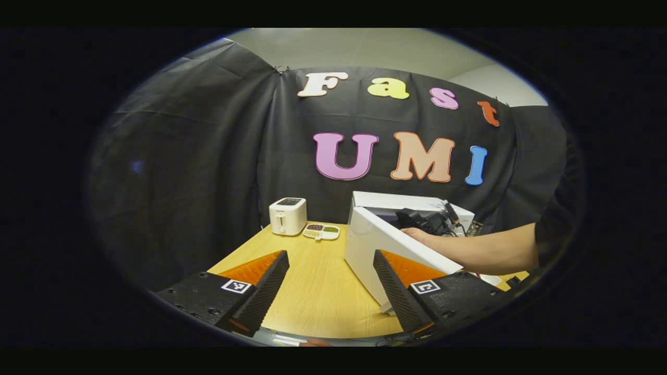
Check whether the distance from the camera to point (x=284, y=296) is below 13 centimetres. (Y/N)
N
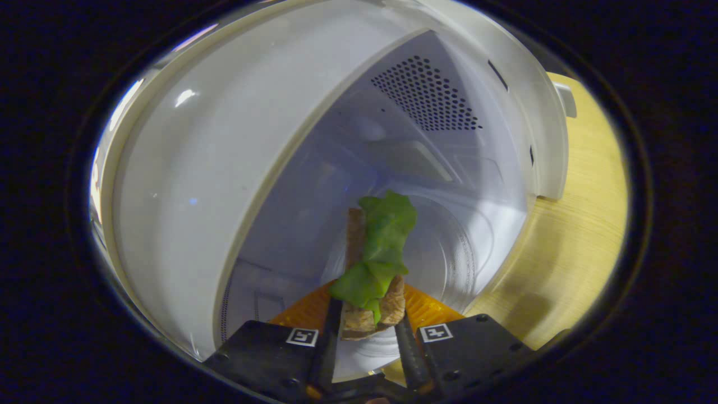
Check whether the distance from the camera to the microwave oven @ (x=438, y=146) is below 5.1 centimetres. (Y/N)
N
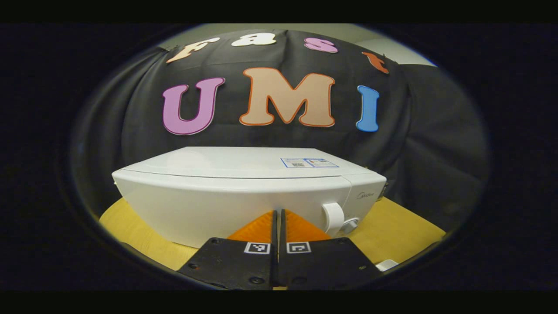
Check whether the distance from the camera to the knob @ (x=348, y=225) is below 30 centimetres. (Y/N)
Y
